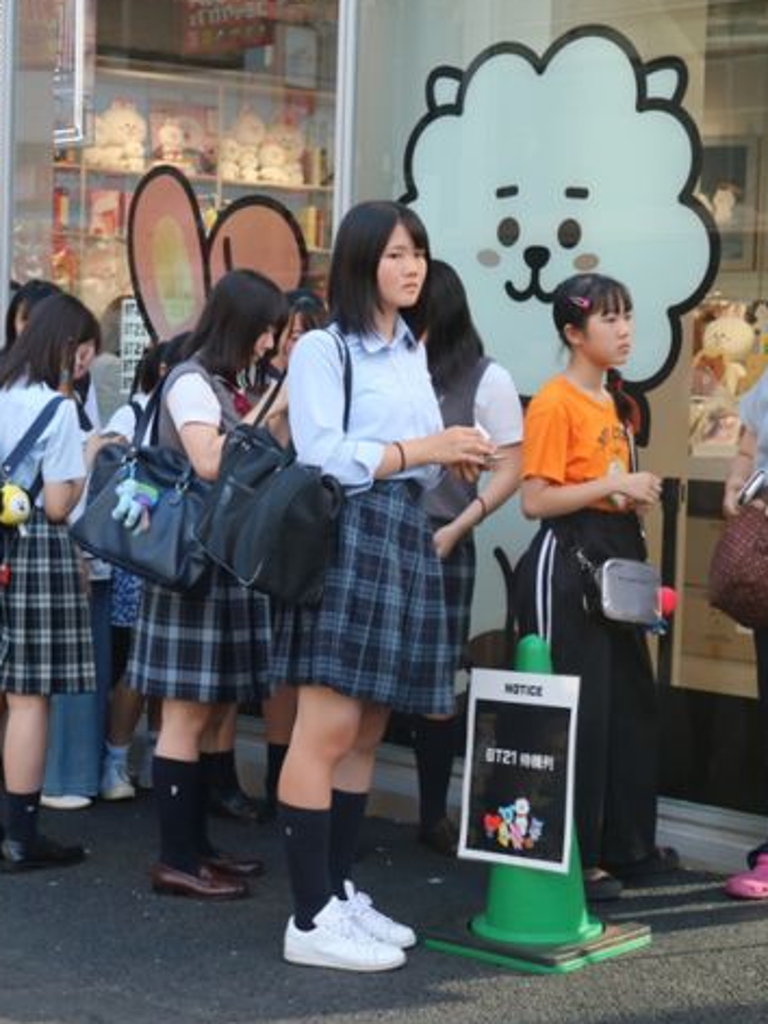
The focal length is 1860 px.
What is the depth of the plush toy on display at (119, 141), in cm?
847.7
